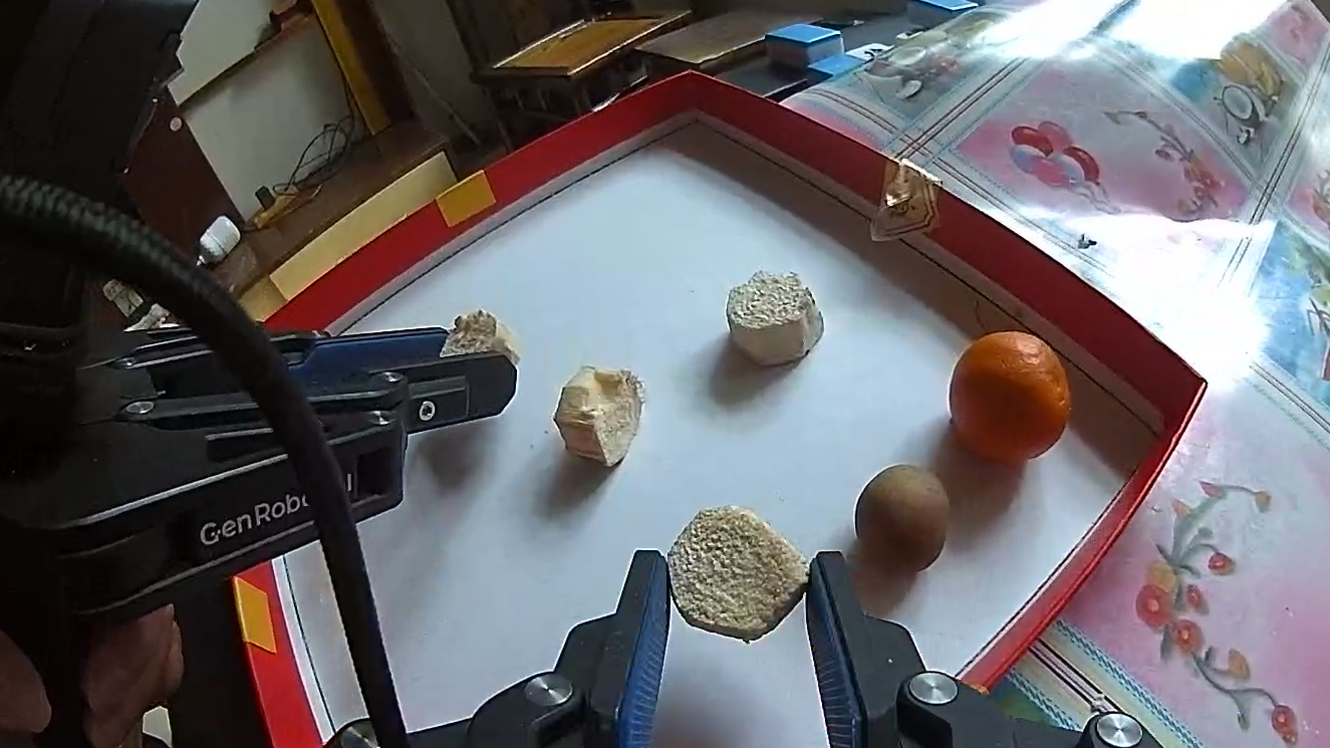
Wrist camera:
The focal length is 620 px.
Edge to edge, the pale cut chunk at (735, 574) spans 2.6 cm.
The brown fruit at (902, 511) is roughly 2.2 cm across.
From the camera's viewpoint, the farther of the brown fruit at (902, 511) and the pale cut chunk at (735, 574) is the brown fruit.
The distance between the lens and the orange at (1009, 385) is 14.4 cm.
